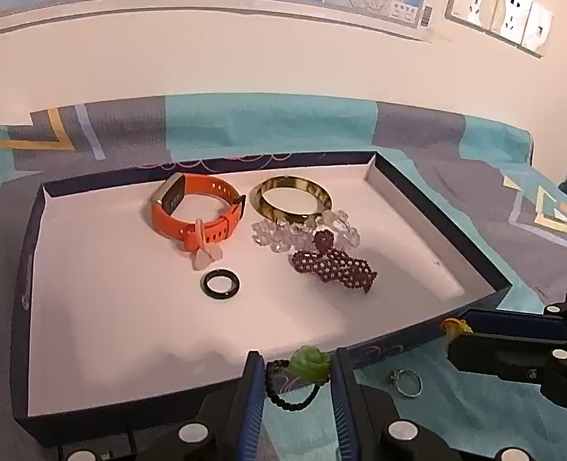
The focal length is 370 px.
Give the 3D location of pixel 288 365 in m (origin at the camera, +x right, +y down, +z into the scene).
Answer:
(0.002, 0.047, 0.124)

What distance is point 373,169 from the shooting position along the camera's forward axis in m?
0.351

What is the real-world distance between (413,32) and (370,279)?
0.349 m

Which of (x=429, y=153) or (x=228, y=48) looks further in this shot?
(x=429, y=153)

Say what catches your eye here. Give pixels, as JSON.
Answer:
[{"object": "gold bangle", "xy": [291, 199]}, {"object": "black ring", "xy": [221, 284]}, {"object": "clear bead bracelet", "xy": [291, 235]}, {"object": "orange watch band", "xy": [194, 209]}, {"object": "silver ring", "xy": [406, 381]}, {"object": "black cord", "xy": [309, 365]}]

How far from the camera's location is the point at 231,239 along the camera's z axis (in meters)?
0.259

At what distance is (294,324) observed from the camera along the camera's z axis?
210mm

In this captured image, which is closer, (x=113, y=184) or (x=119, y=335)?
(x=119, y=335)

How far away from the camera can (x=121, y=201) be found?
267 millimetres

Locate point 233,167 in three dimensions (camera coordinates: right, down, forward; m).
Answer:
(-0.041, -0.052, 0.299)

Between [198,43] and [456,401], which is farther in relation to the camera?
[198,43]

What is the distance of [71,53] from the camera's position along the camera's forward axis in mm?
293

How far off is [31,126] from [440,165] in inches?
17.81

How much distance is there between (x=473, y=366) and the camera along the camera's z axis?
0.137 metres

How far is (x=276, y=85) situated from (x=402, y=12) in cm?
18.5

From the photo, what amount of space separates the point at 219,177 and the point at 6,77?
0.254m

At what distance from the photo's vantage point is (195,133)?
14.72 inches

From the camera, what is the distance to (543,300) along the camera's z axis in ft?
0.855
